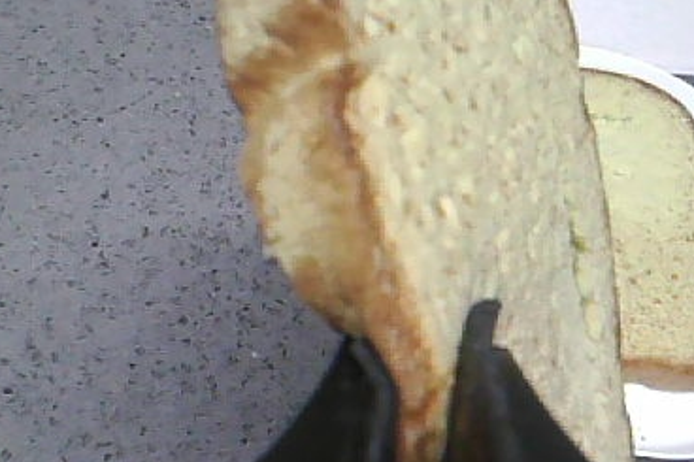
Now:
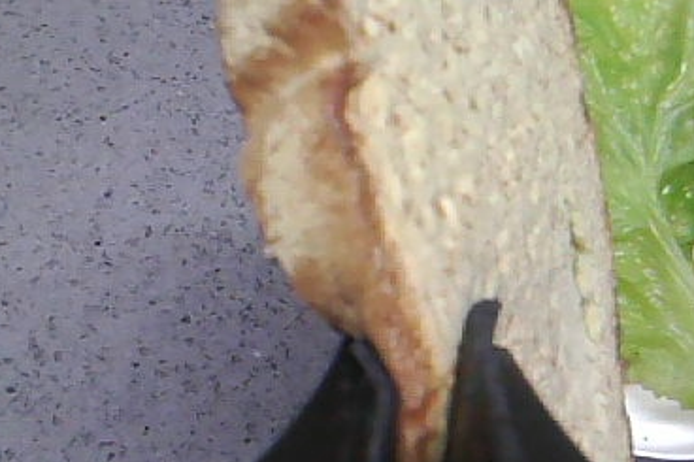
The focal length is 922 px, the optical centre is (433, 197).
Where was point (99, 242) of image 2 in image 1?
[96, 243]
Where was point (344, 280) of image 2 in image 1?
moved
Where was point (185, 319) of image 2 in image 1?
[182, 320]
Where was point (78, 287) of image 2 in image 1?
[75, 288]
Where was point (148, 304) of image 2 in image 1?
[145, 305]
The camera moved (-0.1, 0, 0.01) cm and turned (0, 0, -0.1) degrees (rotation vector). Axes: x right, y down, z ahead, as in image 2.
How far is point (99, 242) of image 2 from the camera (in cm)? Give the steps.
Same point in image 1: (96, 243)
Lens distortion: small
With the camera's turn undone = (96, 243) rotated by (0, 0, 0.1) degrees = (96, 242)
Parallax in x = 96 - 99 = -3 px, too small to triangulate
Depth by eye ≈ 31.4 cm
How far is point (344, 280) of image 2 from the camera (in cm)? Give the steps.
Same point in image 1: it moved, so can't triangulate
Depth by eye ≈ 11.0 cm
